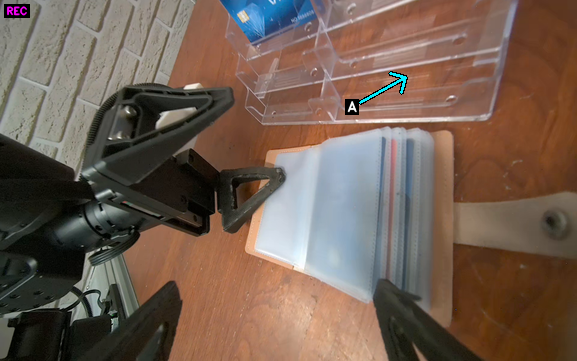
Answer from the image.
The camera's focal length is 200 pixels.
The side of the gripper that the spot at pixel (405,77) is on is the right.
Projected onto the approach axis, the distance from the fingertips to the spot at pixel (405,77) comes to 0.099 m.
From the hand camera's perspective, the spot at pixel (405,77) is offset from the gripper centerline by 0.082 m up.
